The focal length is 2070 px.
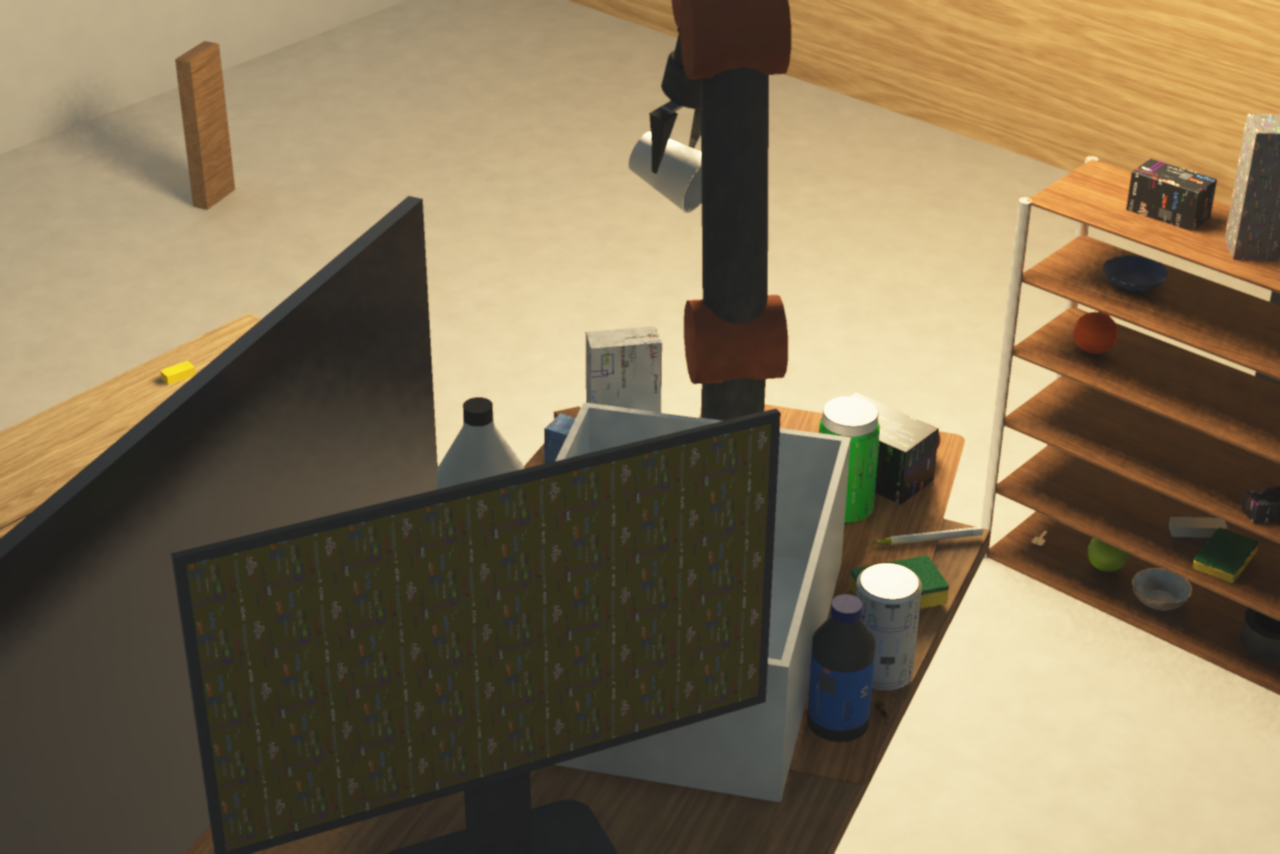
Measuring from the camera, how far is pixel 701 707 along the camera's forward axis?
1896 millimetres

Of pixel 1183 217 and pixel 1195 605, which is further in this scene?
pixel 1195 605

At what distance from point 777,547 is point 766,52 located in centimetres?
55.2

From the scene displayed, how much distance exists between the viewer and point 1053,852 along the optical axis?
10.545ft

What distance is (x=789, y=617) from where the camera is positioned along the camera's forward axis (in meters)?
2.256

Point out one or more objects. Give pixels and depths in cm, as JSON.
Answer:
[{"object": "pen", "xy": [931, 536], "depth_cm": 237.5}, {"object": "can", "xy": [891, 621], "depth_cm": 210.2}]

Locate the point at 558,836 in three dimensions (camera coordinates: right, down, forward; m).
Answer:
(-0.077, 0.389, 1.966)

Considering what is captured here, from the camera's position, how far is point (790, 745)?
2.040 metres

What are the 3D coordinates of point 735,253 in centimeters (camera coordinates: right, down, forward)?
(10.7, -19.5, 232.6)

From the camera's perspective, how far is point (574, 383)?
436.1 centimetres

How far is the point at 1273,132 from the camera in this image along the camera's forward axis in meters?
3.169

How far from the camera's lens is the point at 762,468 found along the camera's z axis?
1777 millimetres

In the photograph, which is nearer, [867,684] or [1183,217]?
[867,684]

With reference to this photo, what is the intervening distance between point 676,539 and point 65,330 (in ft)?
10.025

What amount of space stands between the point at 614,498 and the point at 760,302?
68.6 cm

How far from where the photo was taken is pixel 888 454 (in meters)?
2.419

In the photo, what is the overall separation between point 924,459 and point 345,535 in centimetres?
99.3

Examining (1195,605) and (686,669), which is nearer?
(686,669)
